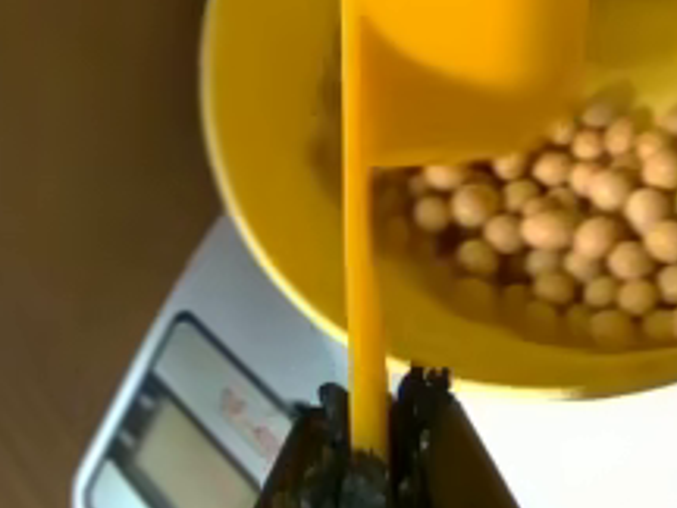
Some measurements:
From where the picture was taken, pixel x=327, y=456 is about 8.9cm away.
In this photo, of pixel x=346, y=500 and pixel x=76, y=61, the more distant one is pixel x=76, y=61.
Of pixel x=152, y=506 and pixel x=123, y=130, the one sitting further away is pixel x=123, y=130.
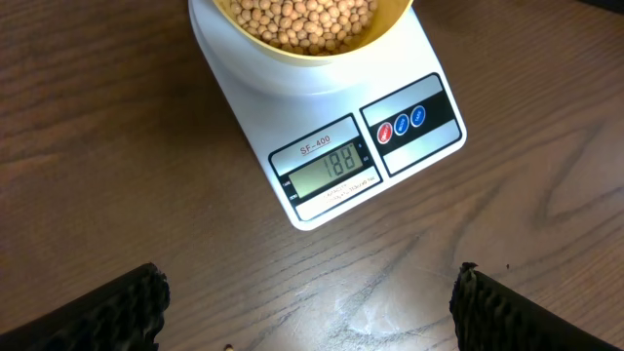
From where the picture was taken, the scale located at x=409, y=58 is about 23.2cm away.
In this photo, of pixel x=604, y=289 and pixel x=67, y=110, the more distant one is pixel x=604, y=289.
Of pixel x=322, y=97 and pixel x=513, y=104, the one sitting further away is pixel x=513, y=104.
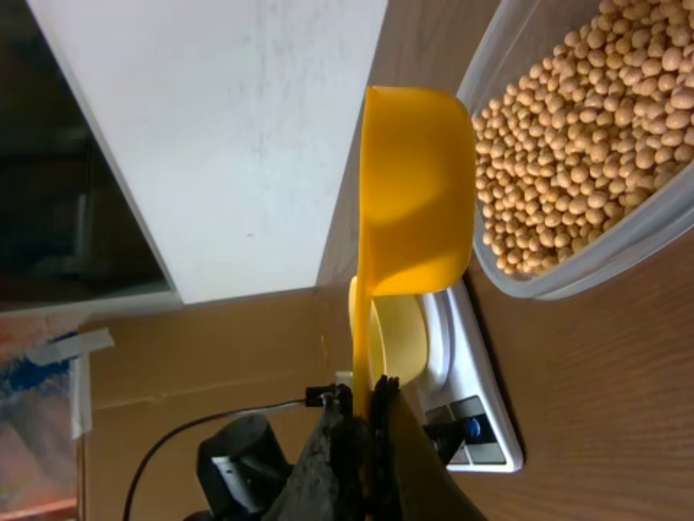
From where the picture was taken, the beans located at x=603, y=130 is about 18.8cm away.
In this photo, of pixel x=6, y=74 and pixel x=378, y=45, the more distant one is pixel x=6, y=74.
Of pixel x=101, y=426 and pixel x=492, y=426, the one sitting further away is pixel x=101, y=426.
